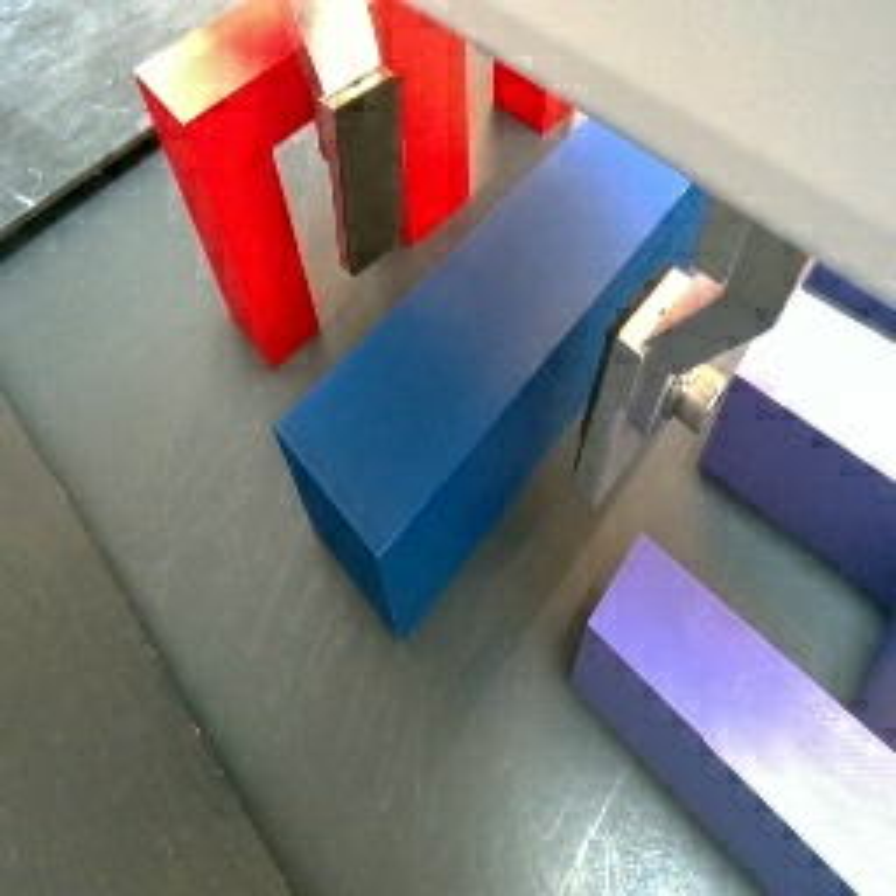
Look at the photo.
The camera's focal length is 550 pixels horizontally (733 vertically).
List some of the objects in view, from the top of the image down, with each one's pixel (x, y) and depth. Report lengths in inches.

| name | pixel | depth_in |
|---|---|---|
| red arch block | [232, 89] | 5.3 |
| blue rectangular block | [820, 278] | 7.1 |
| purple block | [806, 432] | 5.0 |
| blue rectangular block | [404, 456] | 4.8 |
| purple block | [803, 796] | 3.6 |

